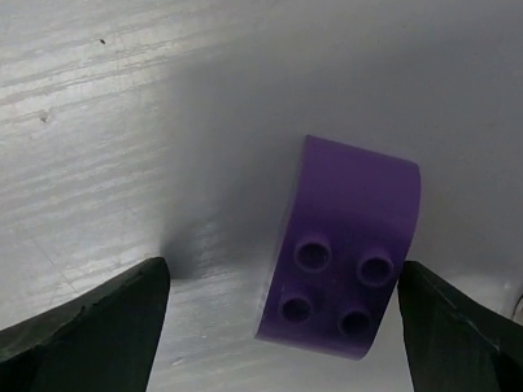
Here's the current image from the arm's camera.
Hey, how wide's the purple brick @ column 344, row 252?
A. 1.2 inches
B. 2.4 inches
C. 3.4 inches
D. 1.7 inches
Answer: A. 1.2 inches
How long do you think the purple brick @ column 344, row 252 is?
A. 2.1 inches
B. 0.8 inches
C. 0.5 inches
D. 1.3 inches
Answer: A. 2.1 inches
